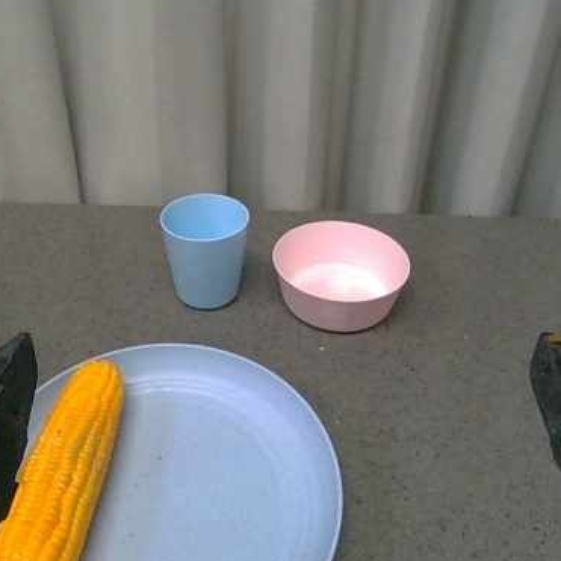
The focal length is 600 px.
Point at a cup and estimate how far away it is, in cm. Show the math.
Position in the image: (203, 224)
Endpoints: (204, 194), (204, 309)
Size in pixels = 309 − 194 = 115 px
Physical size ≈ 10.5 cm
Distance from the camera = focal length × physical size ÷ size in pixels = 600 × 10.5 ÷ 115 = 54.8 cm
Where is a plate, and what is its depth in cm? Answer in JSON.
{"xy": [224, 474], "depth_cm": 38.9}
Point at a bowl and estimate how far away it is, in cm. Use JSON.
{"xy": [340, 269], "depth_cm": 57.9}
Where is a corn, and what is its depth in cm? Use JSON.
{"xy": [43, 531], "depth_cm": 30.5}
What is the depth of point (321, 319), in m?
0.51
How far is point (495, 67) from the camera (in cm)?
60.9
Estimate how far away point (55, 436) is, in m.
0.36
